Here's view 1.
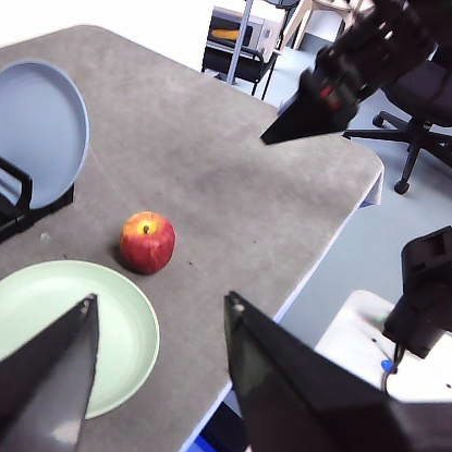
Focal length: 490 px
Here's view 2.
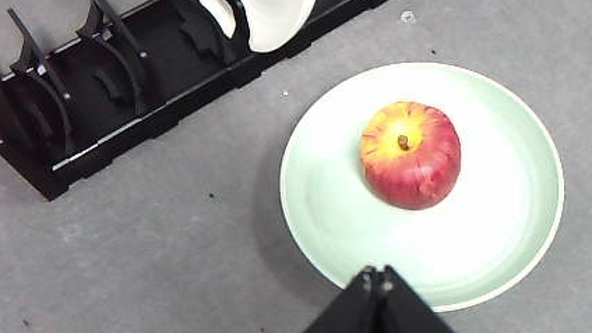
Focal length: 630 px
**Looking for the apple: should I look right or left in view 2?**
Right

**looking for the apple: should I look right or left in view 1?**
Left

